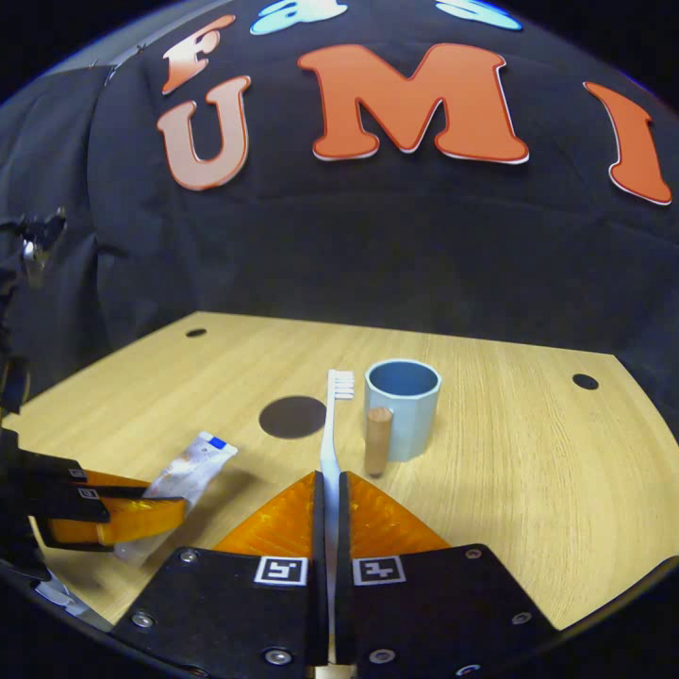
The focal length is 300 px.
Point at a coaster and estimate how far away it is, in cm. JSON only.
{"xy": [292, 418], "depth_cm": 39.0}
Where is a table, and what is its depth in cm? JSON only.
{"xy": [551, 490], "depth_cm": 21.5}
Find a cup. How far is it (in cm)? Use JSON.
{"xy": [402, 405], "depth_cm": 25.6}
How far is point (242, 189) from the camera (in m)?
0.558
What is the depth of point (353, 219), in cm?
52.7
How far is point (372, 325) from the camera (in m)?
0.668
